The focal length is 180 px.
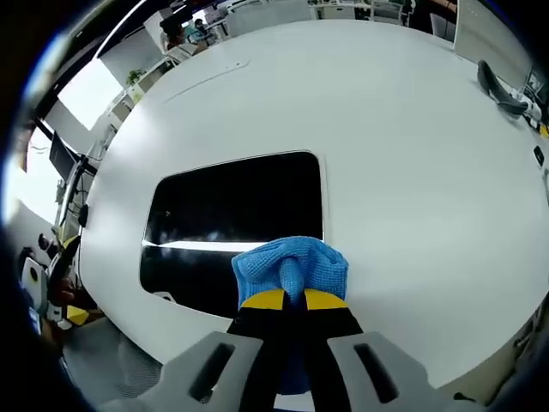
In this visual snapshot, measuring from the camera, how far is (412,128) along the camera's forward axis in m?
0.162

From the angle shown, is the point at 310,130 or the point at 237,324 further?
the point at 310,130

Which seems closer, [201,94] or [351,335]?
[351,335]

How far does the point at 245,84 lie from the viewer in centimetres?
27.6

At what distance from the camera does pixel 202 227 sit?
0.171m

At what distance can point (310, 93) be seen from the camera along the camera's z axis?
0.719ft

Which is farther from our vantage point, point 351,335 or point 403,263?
point 403,263

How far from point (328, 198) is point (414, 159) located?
0.355 ft

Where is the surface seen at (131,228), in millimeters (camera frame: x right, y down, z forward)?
(-247, 32, 215)

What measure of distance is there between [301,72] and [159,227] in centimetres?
33.2

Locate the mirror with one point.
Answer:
(232, 215)

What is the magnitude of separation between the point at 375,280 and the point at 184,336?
200mm

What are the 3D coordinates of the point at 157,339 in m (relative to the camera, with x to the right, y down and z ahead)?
(-0.161, 0.166, 0.141)

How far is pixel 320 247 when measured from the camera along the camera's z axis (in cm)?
11.5

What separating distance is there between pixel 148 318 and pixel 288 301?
0.208 meters

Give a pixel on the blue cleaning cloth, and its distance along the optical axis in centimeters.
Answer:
[292,266], 10.7 centimeters

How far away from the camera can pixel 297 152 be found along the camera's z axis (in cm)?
17.6

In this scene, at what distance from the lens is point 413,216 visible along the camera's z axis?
0.131 m

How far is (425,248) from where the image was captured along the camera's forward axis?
0.119m
